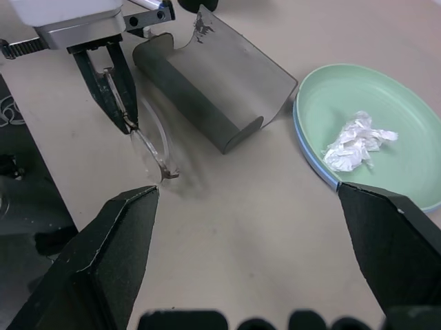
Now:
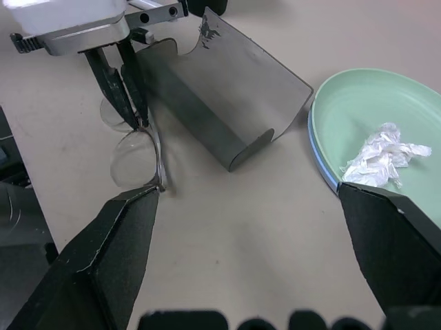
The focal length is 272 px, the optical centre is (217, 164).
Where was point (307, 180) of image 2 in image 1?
[293, 162]
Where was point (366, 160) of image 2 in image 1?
[343, 144]
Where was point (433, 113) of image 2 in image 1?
[401, 104]
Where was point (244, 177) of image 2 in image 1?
[237, 160]
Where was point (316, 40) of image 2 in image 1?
[299, 37]
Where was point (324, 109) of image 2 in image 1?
[307, 100]
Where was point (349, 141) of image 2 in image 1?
[329, 128]
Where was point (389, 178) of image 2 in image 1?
[362, 159]
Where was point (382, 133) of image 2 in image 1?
[357, 120]
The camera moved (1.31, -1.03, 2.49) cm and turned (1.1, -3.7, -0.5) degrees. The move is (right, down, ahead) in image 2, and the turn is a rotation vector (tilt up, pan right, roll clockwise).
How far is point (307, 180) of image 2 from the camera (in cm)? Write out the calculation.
Match in image 1: (293, 162)
Lens distortion: small
Without the rotation = (293, 162) rotated by (-1.1, 3.7, 0.5) degrees = (312, 168)
Disparity in y = 168 - 180 = -12 px
Pixels from centre = 168 - 164 = 4 px
Depth = (focal length × move down - pixels from centre × move ahead) / disparity = (272 × (-1.03) - 4 × 2.49) / (-12) = (-280.16 - 9.96) / (-12) = -290.12 / (-12) = 24.2 cm
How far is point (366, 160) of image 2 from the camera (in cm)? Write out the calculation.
Match in image 1: (343, 144)
Lens distortion: small
Without the rotation = (343, 144) rotated by (-1.1, 3.7, 0.5) degrees = (365, 150)
Disparity in y = 150 - 160 = -10 px
Pixels from centre = 150 - 164 = -14 px
Depth = (focal length × move down - pixels from centre × move ahead) / disparity = (272 × (-1.03) - (-14) × 2.49) / (-10) = (-280.16 - (-34.86)) / (-10) = -245.3 / (-10) = 24.5 cm
